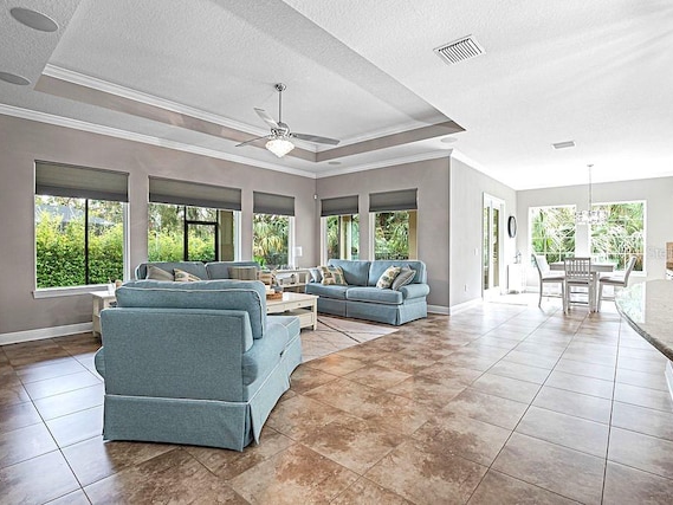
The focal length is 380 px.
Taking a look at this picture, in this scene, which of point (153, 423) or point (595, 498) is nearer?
point (595, 498)

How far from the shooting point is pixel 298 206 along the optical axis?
805cm

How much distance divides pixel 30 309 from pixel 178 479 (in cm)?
411

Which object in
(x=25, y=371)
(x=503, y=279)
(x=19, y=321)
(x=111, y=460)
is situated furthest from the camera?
(x=503, y=279)

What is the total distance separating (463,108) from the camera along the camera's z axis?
14.6 feet

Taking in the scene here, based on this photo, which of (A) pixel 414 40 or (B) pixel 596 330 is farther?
(B) pixel 596 330

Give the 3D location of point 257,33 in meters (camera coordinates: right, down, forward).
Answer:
(-0.71, -1.96, 3.40)

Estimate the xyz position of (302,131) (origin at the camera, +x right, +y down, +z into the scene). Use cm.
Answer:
(-57, -200, 631)

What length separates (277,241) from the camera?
305 inches

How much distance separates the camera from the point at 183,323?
220cm

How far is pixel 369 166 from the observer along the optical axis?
24.6ft

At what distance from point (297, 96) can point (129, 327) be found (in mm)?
3579

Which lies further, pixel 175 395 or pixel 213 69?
pixel 213 69

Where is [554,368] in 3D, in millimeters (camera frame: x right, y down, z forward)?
(2099, 1117, 3652)

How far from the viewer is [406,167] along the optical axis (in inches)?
274

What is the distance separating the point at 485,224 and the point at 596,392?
5441 mm

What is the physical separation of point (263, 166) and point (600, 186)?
310 inches

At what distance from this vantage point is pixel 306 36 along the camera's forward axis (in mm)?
3294

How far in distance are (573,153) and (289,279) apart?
18.2 ft

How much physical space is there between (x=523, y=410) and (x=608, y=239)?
8153 millimetres

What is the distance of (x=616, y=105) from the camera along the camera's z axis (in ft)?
14.2

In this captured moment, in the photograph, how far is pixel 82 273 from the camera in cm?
521

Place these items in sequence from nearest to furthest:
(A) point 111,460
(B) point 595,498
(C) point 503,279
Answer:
(B) point 595,498
(A) point 111,460
(C) point 503,279
